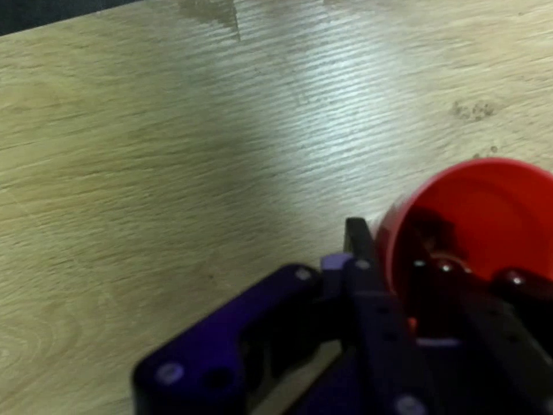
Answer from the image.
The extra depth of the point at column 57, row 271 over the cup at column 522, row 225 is 7.9 centimeters.
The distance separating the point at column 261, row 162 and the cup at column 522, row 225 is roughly 14.3 centimeters.
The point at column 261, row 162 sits 25.5 centimeters from the camera.
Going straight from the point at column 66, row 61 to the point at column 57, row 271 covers 12.5 centimeters.
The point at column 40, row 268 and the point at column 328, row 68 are 20.6 centimeters apart.
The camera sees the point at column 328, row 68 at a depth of 25.9 centimeters.
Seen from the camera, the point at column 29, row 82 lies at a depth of 26.0 centimeters.
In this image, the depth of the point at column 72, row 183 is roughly 25.4 centimeters.
